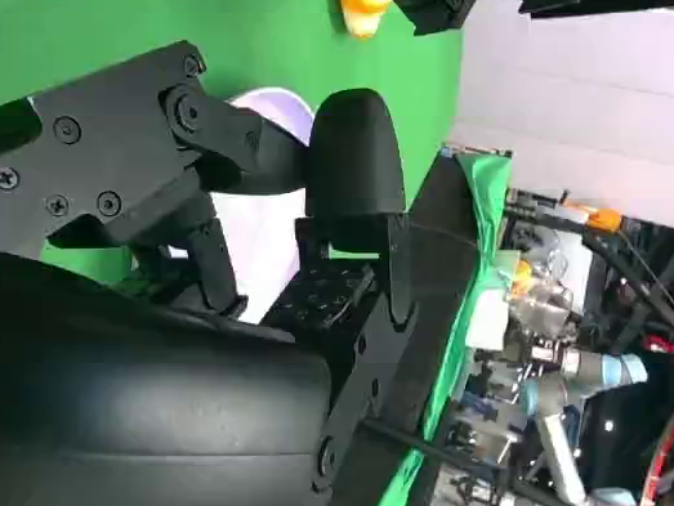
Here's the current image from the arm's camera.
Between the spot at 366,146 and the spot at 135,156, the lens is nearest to the spot at 135,156.
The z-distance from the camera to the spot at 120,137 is 3.3 inches.
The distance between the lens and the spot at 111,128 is 3.2 inches.
